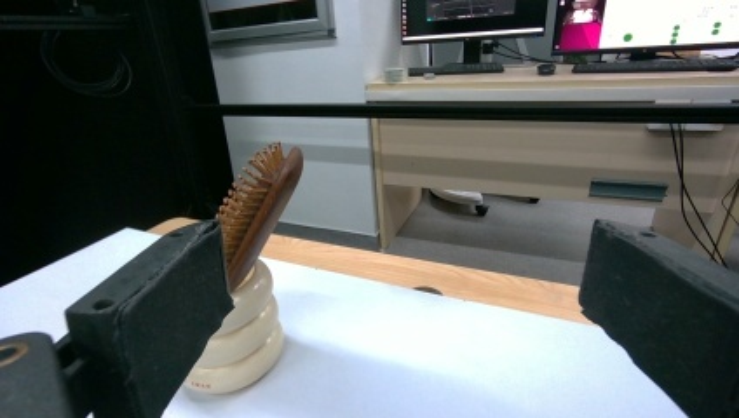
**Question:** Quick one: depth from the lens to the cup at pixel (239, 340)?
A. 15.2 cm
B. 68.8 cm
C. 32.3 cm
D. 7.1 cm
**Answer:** C

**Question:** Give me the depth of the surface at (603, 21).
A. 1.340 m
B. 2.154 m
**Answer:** A

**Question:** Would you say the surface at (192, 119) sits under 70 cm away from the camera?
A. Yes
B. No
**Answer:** B

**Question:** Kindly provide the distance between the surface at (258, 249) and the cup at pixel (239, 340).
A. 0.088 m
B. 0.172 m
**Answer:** A

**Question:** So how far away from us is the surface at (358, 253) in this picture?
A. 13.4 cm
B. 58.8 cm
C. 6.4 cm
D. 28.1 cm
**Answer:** B

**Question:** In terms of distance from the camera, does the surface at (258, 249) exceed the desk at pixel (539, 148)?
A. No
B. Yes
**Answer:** A

